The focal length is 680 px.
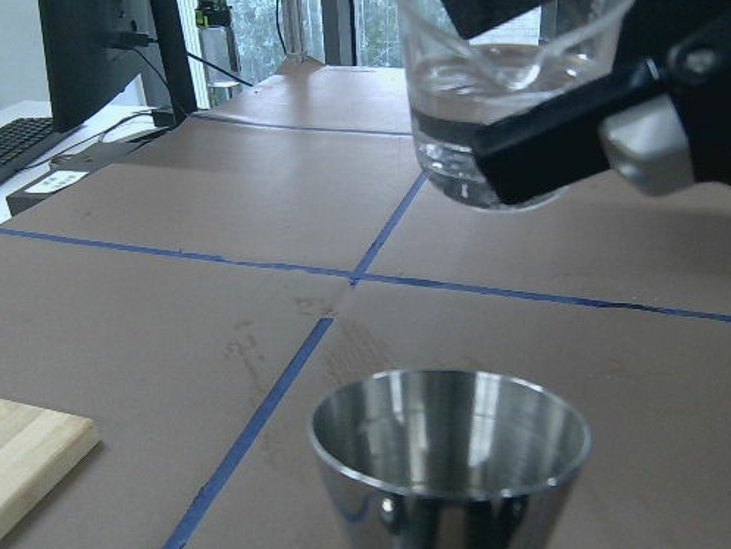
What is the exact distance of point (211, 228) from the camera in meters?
0.697

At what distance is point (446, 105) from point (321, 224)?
1.751 feet

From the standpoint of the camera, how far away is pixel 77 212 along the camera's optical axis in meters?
0.749

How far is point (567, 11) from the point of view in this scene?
0.164 m

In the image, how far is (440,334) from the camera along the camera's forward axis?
511 mm

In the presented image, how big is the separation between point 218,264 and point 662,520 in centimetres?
42.4

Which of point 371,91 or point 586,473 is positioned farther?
point 371,91

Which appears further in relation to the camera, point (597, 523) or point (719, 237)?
point (719, 237)

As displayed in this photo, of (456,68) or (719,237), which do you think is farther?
(719,237)

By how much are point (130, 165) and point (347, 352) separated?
20.24 inches

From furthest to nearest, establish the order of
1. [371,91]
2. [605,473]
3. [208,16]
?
[208,16] → [371,91] → [605,473]

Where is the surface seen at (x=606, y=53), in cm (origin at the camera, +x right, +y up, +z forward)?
(5.5, 5.0, 15.6)

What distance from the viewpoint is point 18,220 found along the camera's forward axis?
0.738 m

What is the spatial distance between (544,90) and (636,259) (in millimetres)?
488

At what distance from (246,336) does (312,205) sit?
252 millimetres

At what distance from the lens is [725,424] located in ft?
1.345

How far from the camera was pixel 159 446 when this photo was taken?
0.418 metres

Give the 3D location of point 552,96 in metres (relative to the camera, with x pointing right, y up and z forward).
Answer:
(0.042, 0.040, 0.154)

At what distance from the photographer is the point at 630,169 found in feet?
0.447

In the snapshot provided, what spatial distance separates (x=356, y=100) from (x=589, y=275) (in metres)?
0.637

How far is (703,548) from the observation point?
0.333 meters

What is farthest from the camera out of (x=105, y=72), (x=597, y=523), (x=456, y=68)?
(x=105, y=72)

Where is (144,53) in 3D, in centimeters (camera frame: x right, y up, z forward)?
(-37.2, 37.2, 117.5)
